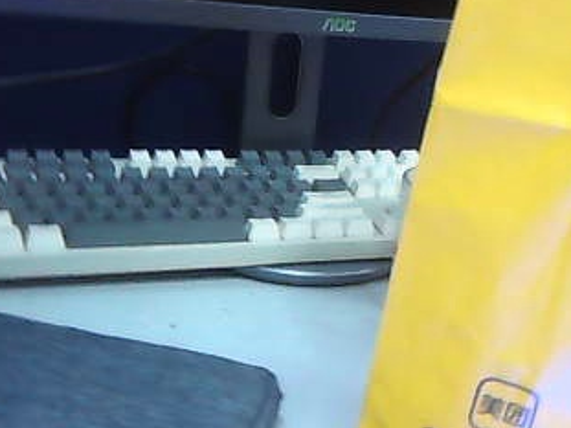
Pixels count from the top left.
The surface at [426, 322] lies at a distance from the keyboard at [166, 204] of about 35.7 cm.
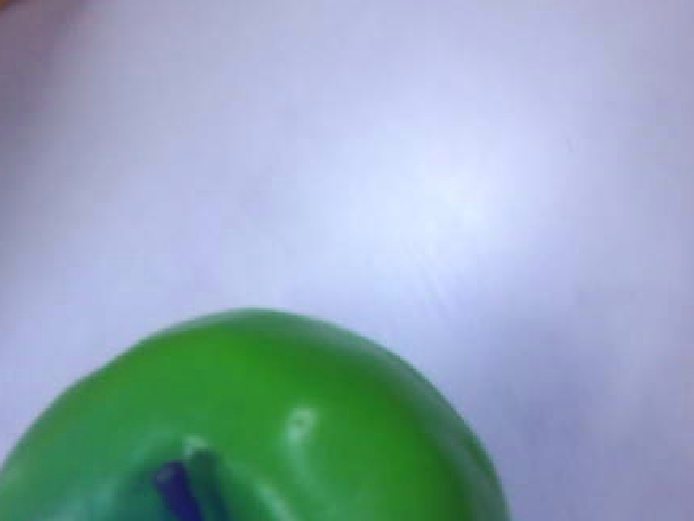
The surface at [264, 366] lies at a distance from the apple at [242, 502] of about 1.7 cm.
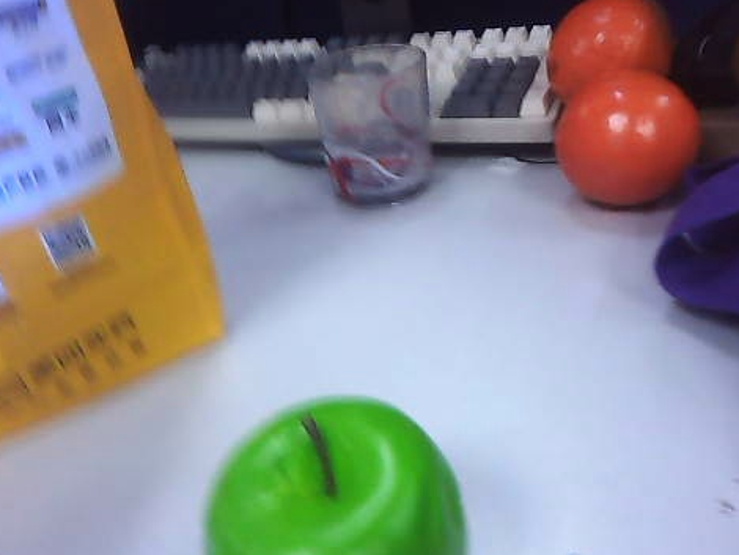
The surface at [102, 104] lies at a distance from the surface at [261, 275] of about 17.4 cm.
